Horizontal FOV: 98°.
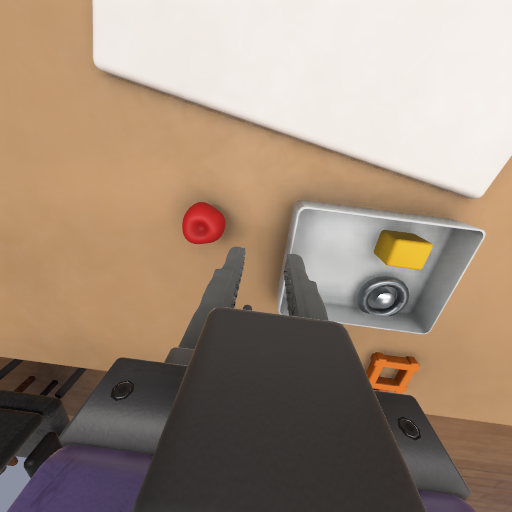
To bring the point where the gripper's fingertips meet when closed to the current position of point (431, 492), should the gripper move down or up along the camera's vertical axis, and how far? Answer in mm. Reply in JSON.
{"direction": "down", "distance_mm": 42}

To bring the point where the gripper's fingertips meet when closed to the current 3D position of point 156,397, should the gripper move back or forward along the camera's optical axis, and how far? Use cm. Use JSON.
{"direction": "back", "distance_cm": 11.7}

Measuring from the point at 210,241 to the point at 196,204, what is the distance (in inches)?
1.91

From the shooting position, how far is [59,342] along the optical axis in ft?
1.454

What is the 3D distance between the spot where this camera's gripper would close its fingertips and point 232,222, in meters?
0.166

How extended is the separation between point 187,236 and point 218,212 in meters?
0.049

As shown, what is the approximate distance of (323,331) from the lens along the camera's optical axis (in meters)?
0.046

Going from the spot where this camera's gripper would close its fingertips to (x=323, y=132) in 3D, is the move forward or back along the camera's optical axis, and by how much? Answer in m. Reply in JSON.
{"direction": "forward", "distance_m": 0.085}

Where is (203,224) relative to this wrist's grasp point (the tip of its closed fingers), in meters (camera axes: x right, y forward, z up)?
(-0.071, 0.106, 0.042)

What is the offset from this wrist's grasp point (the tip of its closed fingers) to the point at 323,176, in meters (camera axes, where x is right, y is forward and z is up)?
(0.081, 0.120, 0.106)

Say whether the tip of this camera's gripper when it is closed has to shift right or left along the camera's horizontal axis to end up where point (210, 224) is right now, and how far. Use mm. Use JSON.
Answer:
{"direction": "left", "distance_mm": 62}

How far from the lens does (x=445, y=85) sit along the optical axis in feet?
0.753

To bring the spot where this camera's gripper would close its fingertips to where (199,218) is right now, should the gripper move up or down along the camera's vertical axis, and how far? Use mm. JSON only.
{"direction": "up", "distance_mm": 48}

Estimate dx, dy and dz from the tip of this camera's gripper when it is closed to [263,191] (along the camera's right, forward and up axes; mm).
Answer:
(3, 132, 90)

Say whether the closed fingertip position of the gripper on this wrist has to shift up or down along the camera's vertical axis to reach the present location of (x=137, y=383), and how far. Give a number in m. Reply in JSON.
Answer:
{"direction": "down", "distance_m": 0.027}

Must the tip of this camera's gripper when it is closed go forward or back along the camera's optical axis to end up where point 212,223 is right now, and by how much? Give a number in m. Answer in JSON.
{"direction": "forward", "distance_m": 0.103}

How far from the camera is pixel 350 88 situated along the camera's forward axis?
0.235m

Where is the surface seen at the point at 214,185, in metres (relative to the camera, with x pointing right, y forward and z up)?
(-0.056, 0.301, 0.095)

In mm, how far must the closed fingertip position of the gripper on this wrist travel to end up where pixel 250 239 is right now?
164

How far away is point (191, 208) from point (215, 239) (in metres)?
0.047
